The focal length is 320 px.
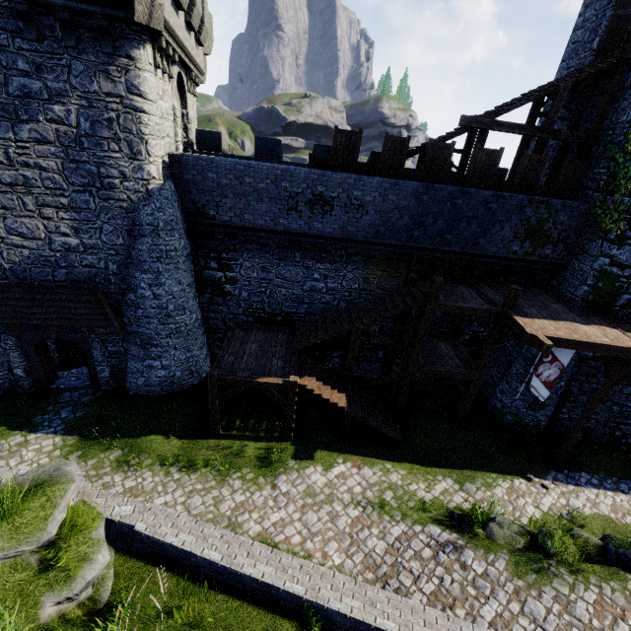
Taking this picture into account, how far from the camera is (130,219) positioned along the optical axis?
12023 mm

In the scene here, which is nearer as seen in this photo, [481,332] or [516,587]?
[516,587]

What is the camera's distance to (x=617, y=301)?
511 inches

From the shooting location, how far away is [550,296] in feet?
47.4

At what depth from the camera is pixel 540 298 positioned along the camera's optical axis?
14.0 meters

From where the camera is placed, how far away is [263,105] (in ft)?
252

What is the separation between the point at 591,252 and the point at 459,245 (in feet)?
17.0

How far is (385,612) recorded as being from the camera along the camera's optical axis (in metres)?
4.98

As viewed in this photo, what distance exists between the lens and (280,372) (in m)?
12.2

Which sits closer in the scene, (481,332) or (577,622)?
(577,622)

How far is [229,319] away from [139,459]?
24.0 ft

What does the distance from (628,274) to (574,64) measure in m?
11.6

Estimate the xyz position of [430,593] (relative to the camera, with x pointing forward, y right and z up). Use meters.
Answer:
(8.59, 3.13, -7.56)

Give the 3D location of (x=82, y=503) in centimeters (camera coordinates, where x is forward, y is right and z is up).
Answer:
(571, -422, -340)

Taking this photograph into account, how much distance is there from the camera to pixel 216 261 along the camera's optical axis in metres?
15.1

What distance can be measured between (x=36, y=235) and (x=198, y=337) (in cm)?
709

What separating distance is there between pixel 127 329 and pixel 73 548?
10.3 m

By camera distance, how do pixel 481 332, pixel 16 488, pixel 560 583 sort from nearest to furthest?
pixel 16 488 < pixel 560 583 < pixel 481 332

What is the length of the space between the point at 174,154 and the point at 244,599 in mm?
14054

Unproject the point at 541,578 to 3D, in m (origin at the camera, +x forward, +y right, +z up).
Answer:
(8.61, 6.17, -7.17)

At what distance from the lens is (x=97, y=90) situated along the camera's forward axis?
1009 cm

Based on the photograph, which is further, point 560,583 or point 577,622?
point 560,583

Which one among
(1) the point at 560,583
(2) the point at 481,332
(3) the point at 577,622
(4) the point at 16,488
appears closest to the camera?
(4) the point at 16,488
